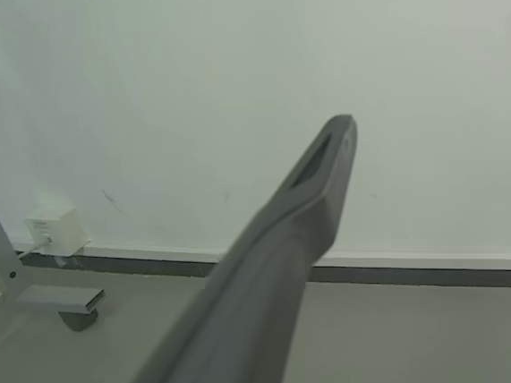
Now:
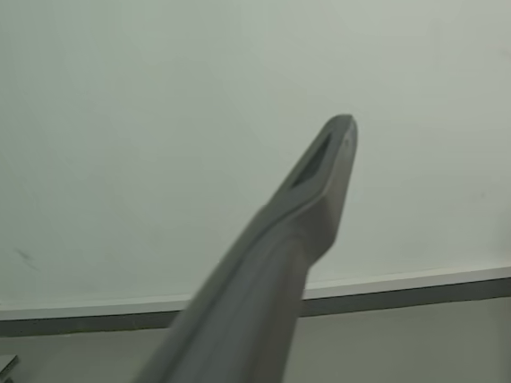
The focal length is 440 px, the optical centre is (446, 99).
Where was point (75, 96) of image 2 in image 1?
[168, 57]
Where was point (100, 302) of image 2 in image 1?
[177, 249]
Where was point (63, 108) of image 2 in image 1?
[157, 68]
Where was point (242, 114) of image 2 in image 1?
[317, 85]
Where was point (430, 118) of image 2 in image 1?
[498, 103]
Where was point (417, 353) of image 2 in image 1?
[466, 334]
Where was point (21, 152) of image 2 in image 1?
[117, 105]
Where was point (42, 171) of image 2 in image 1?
[135, 124]
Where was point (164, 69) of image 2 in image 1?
[249, 37]
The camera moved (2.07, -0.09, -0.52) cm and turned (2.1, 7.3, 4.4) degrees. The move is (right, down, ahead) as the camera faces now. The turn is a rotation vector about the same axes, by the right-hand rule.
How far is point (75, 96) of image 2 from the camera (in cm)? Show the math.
In image 1: (168, 57)
Lens distortion: too large to triangulate
Estimated depth ~ 65.7 cm
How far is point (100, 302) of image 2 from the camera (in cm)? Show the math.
In image 1: (177, 249)
Lens distortion: too large to triangulate
Estimated depth ~ 78.7 cm
